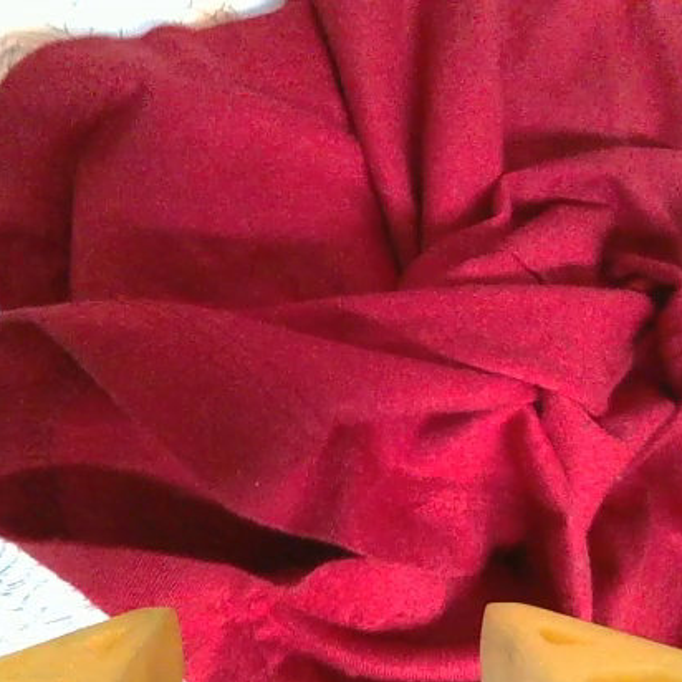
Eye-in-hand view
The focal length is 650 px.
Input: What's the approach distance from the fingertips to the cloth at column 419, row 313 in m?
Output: 0.077 metres
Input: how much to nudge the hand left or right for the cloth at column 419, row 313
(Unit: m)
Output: right: 0.021 metres
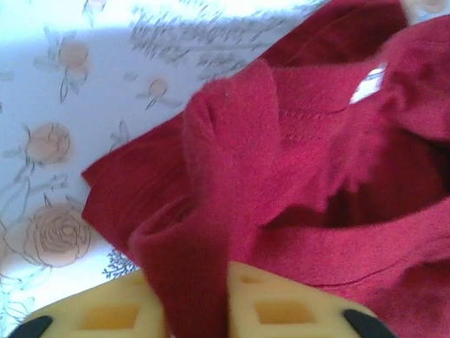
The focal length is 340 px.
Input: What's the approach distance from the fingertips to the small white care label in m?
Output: 0.097 metres
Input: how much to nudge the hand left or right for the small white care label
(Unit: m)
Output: right: 0.088 metres
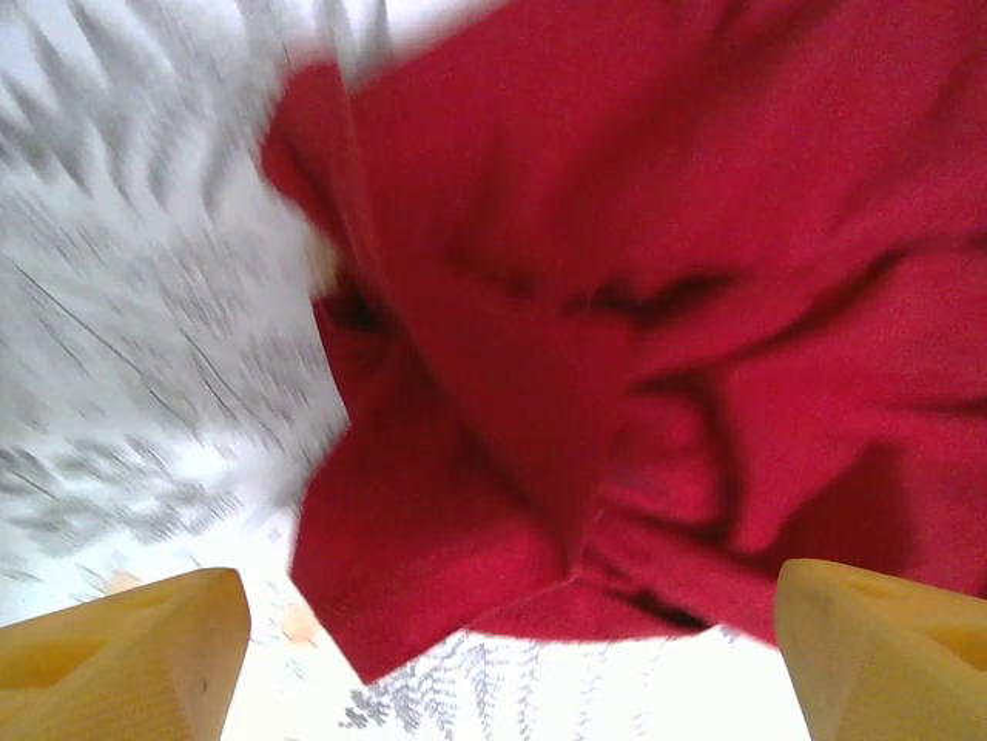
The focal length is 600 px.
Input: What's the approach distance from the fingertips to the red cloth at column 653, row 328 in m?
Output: 0.103 metres
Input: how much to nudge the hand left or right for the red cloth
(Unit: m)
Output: right: 0.045 metres
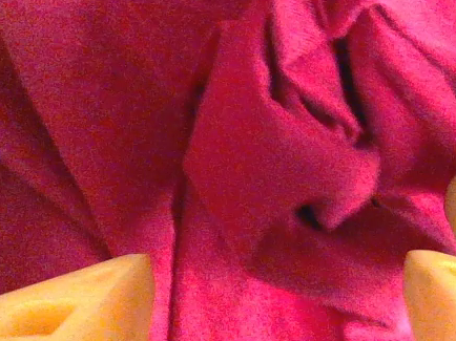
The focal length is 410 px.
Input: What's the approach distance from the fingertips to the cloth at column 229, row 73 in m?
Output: 0.042 metres
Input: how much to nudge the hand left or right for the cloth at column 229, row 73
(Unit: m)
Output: left: 0.014 metres
